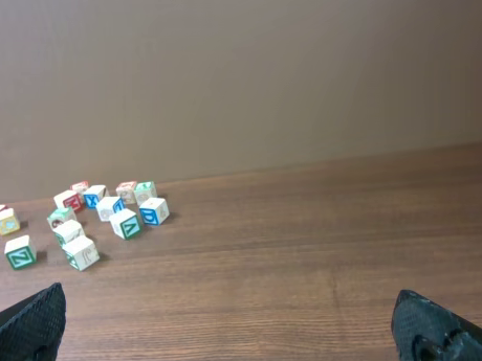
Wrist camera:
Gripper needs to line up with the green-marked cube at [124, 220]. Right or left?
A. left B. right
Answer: A. left
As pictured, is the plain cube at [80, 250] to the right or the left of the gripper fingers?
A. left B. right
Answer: A. left
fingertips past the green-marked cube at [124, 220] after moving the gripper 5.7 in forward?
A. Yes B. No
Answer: B. No
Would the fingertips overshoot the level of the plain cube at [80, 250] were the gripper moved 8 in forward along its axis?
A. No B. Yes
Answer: A. No
